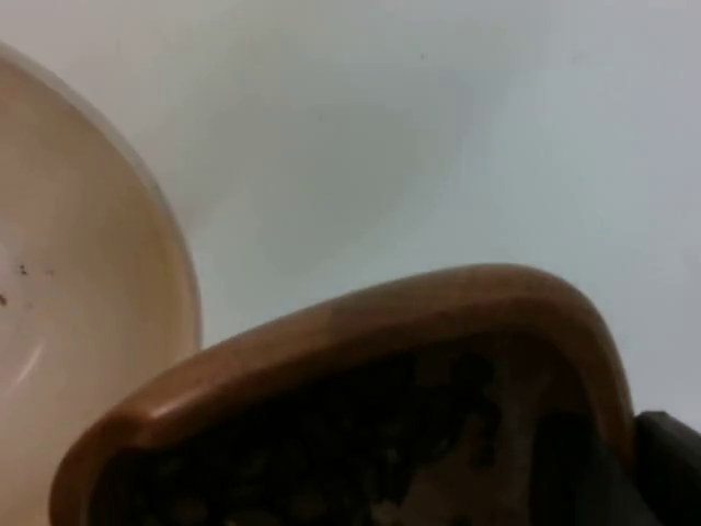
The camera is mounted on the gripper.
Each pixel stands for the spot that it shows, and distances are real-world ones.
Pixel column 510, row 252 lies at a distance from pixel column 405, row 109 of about 9 centimeters.
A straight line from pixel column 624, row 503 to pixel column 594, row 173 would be 31 centimeters long.
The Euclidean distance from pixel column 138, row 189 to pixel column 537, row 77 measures 21 centimeters.
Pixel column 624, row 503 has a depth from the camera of 9 centimeters.
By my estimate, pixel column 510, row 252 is 35 centimeters from the camera.
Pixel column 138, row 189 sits 29 centimeters from the camera.
